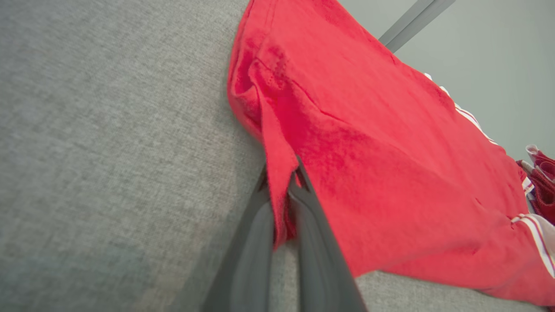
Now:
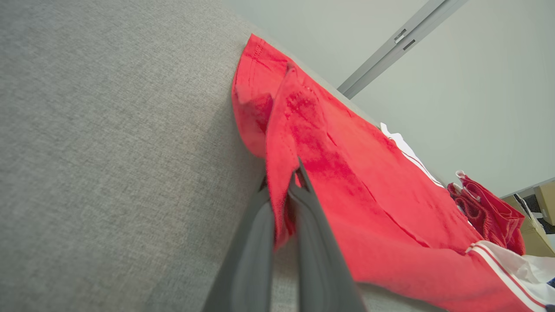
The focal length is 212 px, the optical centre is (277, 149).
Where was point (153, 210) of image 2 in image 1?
[100, 273]
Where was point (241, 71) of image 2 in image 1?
[250, 20]
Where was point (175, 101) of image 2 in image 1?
[142, 74]
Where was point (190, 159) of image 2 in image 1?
[166, 171]
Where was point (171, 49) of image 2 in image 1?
out of view
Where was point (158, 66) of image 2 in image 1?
[117, 19]
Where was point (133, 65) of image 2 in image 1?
[74, 20]
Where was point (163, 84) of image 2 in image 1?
[122, 47]
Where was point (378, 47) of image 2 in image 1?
out of view
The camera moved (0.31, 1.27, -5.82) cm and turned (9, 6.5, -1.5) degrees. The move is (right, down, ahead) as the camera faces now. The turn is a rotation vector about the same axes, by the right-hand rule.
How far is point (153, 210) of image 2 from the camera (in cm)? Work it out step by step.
Match in image 1: (100, 273)
Lens distortion: too large to triangulate
Depth by eye: about 10.5 cm
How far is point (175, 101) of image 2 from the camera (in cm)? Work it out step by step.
Match in image 1: (142, 74)
Lens distortion: small
Without the rotation = (142, 74) rotated by (-9, -6.5, 1.5) degrees = (114, 101)
Disparity in x = 114 - 175 = -61 px
Pixels from centre = 114 - 277 = -163 px
Depth = (focal length * move right - pixels from centre * move ahead) / disparity = (212 * 0.31 - (-163) * (-5.82)) / (-61) = (65.72 - 948.66) / (-61) = -882.94 / (-61) = 14.5 cm
